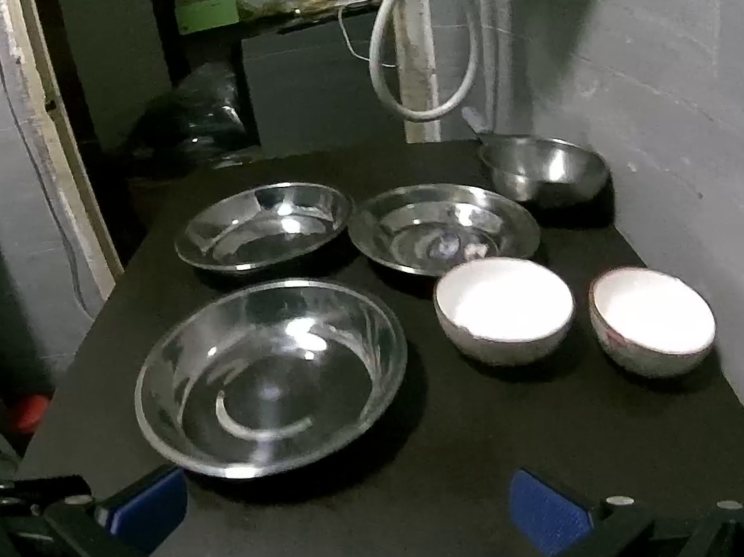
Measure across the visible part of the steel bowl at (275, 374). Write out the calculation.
Real size ≈ 16.2 cm
Opposite edges: (137, 419), (403, 336)
Apparent size = √((403 - 137)² + (419 - 336)²) = 279 px
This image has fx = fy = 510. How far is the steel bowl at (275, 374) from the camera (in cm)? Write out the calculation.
Distance = focal length · real size / apparent size = 510 · 16.2 / 279 = 29.6 cm
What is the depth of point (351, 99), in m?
1.16
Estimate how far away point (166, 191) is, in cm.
177.4
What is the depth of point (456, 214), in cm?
44.5
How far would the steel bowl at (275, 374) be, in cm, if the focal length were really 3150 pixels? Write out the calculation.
Distance = focal length · real size / apparent size = 3150 · 16.2 / 279 = 182.9 cm
